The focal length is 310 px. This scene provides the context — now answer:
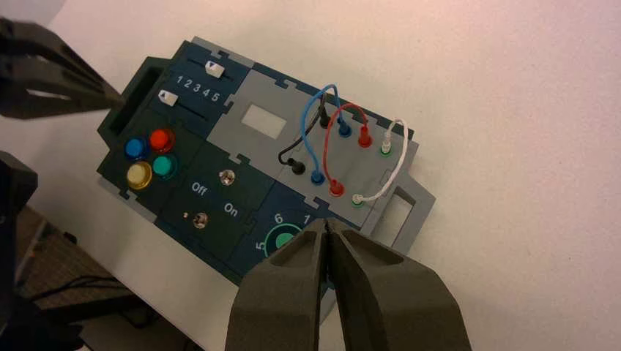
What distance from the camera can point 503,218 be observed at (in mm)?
325

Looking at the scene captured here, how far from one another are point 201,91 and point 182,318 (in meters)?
0.287

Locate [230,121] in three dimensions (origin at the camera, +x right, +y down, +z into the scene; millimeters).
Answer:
(-85, -64, 353)

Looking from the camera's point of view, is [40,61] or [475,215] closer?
[40,61]

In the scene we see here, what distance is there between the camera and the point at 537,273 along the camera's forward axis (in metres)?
0.304

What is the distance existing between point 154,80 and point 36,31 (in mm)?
189

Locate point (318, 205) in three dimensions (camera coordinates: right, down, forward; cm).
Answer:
(1.2, 2.8, 30.7)

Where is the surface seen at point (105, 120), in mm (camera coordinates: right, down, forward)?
(-255, -73, 394)

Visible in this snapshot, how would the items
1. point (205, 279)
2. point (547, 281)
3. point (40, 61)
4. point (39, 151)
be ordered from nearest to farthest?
point (40, 61), point (547, 281), point (205, 279), point (39, 151)

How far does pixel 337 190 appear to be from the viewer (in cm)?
29.9

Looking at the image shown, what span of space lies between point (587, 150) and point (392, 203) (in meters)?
0.212

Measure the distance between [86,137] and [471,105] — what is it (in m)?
0.569

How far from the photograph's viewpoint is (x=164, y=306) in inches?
15.95

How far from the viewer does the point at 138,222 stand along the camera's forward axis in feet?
1.442

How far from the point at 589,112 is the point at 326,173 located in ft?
0.990

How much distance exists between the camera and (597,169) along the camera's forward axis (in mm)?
319

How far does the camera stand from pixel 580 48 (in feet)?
1.164

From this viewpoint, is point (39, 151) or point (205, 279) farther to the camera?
point (39, 151)

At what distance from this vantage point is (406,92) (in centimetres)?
39.0

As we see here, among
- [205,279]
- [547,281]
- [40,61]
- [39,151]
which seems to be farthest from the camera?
[39,151]

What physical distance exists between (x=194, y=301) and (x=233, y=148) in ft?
0.684

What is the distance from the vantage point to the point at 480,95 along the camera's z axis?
0.367 metres
